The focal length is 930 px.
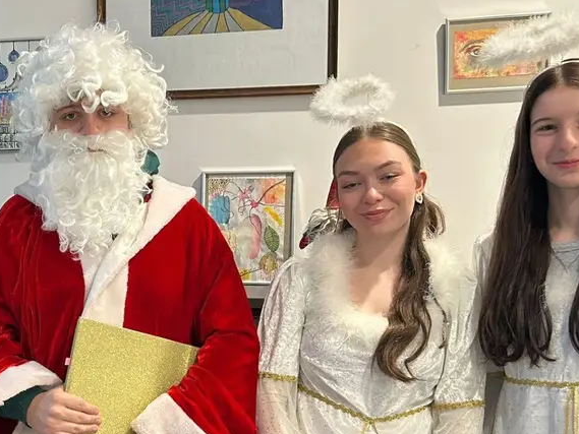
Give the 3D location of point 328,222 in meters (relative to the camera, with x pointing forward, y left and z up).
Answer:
(2.19, -0.08, -0.01)

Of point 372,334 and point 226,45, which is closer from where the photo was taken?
point 372,334

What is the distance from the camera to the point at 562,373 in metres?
1.85

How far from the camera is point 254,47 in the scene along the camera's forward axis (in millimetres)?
2741

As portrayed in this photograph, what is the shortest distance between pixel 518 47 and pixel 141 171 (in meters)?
0.78

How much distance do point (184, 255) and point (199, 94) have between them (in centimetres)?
87

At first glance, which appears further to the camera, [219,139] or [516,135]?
[219,139]

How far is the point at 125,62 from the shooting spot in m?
2.05

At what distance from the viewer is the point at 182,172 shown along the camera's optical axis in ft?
9.11

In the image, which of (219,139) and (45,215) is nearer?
(45,215)

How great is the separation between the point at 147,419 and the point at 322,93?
0.80 m

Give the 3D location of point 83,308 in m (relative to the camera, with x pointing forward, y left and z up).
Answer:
(1.92, 0.43, -0.19)

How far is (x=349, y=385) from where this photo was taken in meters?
1.95

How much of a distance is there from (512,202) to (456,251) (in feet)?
0.77

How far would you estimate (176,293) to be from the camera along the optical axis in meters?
1.99

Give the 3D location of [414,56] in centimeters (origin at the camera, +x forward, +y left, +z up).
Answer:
(276, -33, 44)

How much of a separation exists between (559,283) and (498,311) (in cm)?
12

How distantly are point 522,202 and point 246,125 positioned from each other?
109 cm

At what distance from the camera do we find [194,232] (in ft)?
6.70

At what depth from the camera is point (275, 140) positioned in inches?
109

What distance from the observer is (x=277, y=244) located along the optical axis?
8.99ft
